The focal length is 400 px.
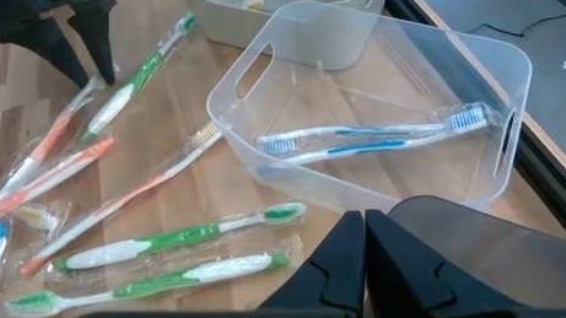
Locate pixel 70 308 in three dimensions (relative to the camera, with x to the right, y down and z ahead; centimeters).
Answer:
(-14.2, 10.1, 28.6)

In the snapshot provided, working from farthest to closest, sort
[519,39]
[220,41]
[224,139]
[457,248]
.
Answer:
1. [519,39]
2. [220,41]
3. [224,139]
4. [457,248]

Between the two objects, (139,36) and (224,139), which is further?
(139,36)

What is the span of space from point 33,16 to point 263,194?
237 millimetres

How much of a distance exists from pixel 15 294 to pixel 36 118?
17.4cm

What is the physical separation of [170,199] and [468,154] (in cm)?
24.2

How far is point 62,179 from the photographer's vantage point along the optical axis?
35.1 centimetres

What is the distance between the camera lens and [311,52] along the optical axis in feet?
1.181

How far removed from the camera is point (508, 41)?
154.5cm

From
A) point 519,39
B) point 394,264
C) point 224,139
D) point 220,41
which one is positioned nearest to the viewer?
point 394,264

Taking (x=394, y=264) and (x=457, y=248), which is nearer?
(x=394, y=264)

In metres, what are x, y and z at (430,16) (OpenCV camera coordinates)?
(0.153, -0.148, 0.395)

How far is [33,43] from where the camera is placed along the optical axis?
1.226 feet

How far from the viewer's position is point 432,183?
29.7 centimetres

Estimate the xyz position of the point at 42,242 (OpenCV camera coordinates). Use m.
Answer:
(-0.179, 0.063, 0.321)

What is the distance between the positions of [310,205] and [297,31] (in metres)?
0.147

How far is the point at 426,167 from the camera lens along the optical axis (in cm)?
30.6

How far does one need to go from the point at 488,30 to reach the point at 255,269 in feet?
5.644

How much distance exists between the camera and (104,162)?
360mm

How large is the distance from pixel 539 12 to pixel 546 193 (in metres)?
1.767

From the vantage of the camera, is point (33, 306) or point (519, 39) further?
point (519, 39)

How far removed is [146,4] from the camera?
49.5cm

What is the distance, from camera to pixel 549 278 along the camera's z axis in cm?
18.0
